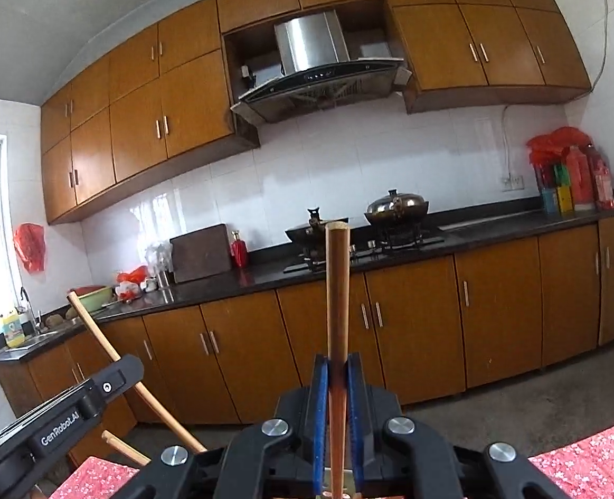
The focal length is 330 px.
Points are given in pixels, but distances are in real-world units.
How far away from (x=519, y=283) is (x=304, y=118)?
4.630ft

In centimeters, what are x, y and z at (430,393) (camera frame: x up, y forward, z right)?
(-64.4, 129.0, 55.1)

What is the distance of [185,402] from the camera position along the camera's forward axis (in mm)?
1495

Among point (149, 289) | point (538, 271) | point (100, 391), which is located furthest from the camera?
point (149, 289)

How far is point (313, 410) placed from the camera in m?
0.08

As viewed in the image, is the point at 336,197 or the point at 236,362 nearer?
the point at 236,362

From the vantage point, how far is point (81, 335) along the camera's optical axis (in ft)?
4.60

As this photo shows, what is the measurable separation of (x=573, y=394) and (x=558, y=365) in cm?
26.6

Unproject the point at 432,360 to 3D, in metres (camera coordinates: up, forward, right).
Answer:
(-0.473, 1.266, 0.533)

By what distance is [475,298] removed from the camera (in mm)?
1199

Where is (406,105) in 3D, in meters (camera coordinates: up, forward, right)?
(0.826, 1.664, 0.539)

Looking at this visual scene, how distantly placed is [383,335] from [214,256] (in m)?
1.09

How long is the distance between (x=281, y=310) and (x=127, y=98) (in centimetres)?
151.2

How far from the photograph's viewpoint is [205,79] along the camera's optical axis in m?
1.47

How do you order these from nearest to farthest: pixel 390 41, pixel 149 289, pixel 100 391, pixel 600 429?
pixel 100 391 < pixel 600 429 < pixel 390 41 < pixel 149 289

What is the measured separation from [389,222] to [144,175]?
1349 mm

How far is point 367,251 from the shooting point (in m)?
1.38

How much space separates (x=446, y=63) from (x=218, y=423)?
212.6 centimetres

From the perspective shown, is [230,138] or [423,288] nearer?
[423,288]

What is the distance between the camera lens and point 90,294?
1799 mm

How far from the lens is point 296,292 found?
131.6cm

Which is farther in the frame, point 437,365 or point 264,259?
point 264,259

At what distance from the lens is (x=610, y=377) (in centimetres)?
93.2
